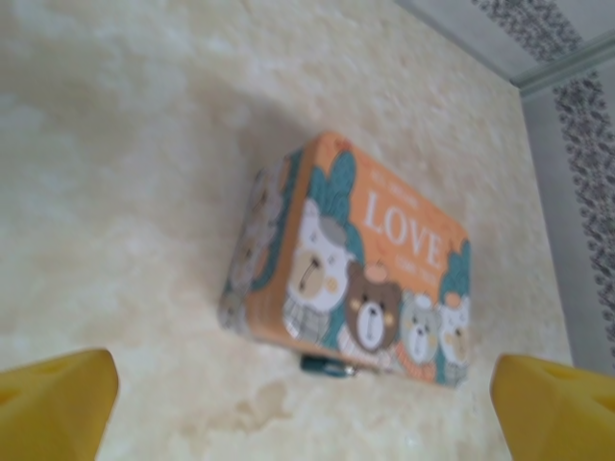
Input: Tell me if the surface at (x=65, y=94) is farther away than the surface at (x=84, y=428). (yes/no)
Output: yes
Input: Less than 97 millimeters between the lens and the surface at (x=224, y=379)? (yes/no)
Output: no
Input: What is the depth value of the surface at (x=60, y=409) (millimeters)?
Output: approximately 75 millimeters
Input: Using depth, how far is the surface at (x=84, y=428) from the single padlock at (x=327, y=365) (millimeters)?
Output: approximately 189 millimeters
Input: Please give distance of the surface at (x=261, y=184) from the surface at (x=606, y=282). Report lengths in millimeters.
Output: approximately 661 millimeters
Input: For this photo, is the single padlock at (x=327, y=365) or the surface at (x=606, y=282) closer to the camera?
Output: the single padlock at (x=327, y=365)
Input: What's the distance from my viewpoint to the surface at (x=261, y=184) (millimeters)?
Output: approximately 268 millimeters
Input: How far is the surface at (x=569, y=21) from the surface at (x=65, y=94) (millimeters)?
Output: approximately 726 millimeters
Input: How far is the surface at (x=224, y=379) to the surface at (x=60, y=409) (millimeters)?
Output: approximately 171 millimeters
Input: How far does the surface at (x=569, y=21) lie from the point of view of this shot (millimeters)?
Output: approximately 595 millimeters
